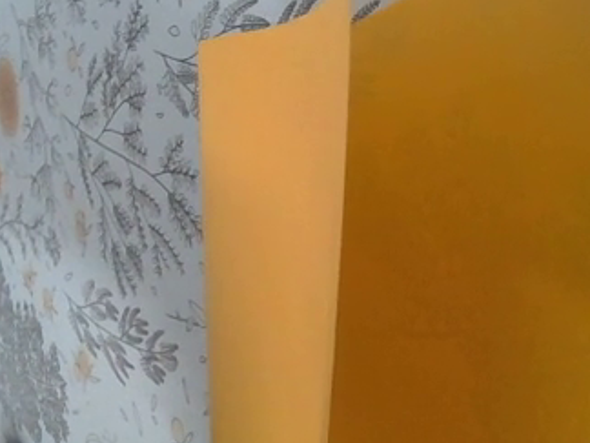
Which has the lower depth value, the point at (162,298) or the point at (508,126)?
point at (508,126)
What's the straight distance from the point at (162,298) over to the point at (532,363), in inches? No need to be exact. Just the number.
6
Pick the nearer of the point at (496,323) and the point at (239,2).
point at (496,323)
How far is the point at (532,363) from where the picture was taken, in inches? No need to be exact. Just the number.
5
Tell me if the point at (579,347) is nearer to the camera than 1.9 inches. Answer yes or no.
No
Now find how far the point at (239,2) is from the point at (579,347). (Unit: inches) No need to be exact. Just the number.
5
